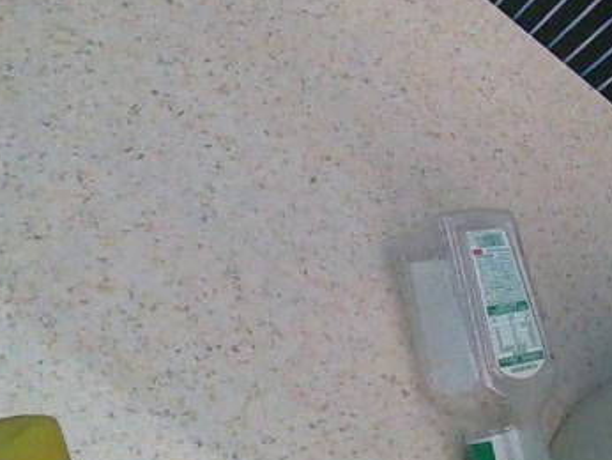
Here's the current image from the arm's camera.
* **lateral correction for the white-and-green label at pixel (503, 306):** right
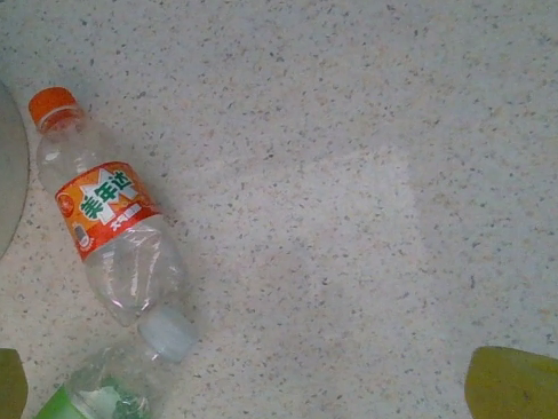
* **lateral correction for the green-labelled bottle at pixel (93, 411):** left
